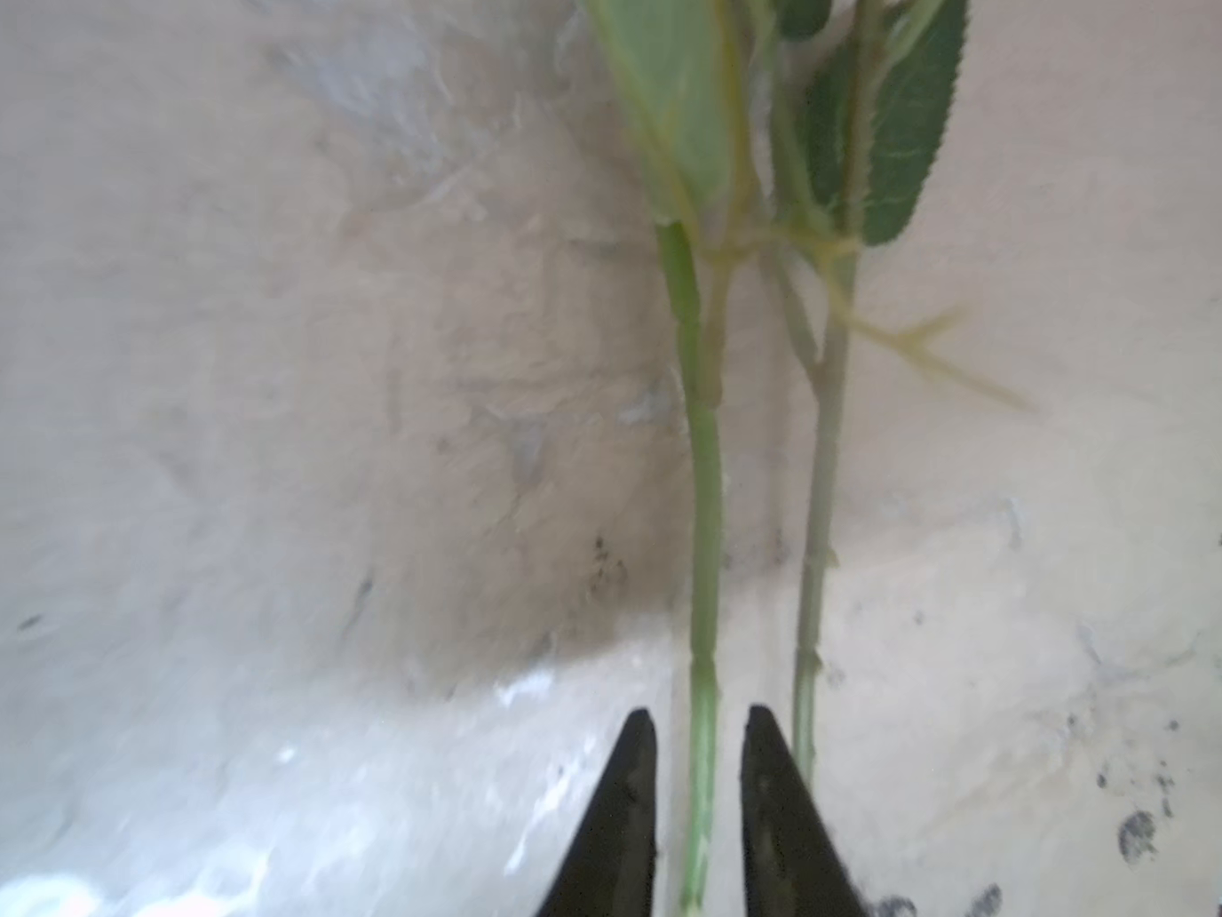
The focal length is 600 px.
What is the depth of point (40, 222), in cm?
7.4
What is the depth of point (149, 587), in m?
0.083
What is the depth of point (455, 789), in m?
0.103
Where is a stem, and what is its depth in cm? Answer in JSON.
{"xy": [672, 236], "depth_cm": 10.1}
